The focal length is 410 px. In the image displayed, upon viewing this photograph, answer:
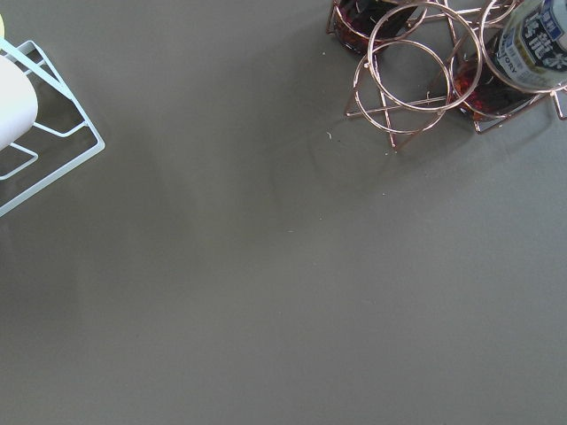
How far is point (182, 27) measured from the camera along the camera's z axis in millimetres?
425

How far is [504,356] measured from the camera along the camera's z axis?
0.401 metres

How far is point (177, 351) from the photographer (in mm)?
396

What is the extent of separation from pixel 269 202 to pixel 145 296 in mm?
151

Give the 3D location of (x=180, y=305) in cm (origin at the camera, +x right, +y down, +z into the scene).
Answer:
(-10.1, 8.8, 40.0)

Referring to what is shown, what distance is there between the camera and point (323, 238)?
0.408 m

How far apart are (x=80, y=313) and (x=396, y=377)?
12.27 inches

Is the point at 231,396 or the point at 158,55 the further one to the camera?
the point at 158,55

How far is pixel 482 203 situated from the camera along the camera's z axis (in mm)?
415

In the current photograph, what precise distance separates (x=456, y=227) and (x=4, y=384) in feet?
1.525

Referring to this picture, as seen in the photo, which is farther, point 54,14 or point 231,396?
point 54,14

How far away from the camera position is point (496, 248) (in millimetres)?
411

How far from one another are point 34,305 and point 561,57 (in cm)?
48.0

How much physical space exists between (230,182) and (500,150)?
0.276 meters

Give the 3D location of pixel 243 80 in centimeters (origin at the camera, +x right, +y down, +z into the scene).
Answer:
(-4.2, -13.8, 42.2)

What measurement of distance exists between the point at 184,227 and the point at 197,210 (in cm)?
2.1

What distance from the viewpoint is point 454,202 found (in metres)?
0.414

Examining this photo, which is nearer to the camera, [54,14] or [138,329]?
[138,329]

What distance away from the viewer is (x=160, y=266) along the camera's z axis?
0.403m

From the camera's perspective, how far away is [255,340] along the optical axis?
39.9 cm

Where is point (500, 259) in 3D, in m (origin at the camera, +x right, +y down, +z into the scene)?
(0.215, 0.045, 0.410)
